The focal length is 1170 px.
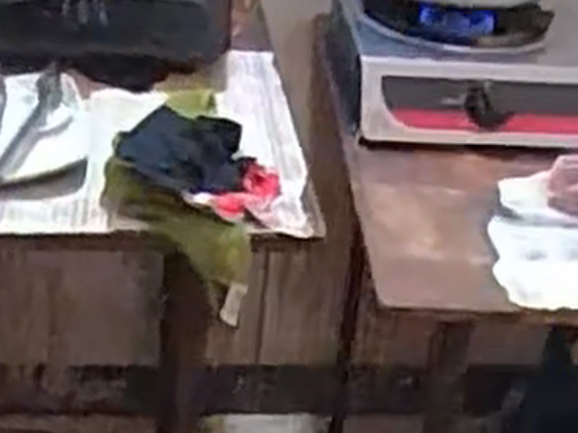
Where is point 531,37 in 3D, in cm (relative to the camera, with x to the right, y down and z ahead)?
(28.1, -20.8, 133.4)

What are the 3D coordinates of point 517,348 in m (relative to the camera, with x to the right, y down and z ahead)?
(0.351, 0.203, 1.784)

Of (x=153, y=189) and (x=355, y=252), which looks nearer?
(x=153, y=189)

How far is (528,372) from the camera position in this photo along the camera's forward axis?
1782 millimetres

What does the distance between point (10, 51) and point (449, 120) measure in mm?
465

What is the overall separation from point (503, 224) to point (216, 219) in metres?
0.327

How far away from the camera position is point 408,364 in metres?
1.882

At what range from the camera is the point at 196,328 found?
191.6 centimetres

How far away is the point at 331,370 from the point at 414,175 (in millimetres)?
758

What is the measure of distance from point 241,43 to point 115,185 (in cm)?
41.8

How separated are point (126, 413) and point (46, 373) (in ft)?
0.560

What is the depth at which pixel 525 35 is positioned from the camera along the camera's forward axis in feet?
4.378

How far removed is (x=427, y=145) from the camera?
1.247 meters

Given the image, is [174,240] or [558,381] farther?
[558,381]

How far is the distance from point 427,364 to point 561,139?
2.213 ft

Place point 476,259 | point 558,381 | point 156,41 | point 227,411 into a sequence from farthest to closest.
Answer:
point 227,411, point 558,381, point 156,41, point 476,259

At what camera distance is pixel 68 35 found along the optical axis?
119.7 cm

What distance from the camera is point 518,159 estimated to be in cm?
124.0

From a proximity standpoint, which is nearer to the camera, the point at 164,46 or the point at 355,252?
the point at 164,46

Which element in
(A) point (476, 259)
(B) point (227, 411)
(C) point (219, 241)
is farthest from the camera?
(B) point (227, 411)

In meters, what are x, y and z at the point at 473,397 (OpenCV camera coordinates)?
(0.290, 0.285, 1.834)

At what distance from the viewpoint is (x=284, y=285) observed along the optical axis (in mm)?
1910

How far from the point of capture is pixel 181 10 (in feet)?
3.798
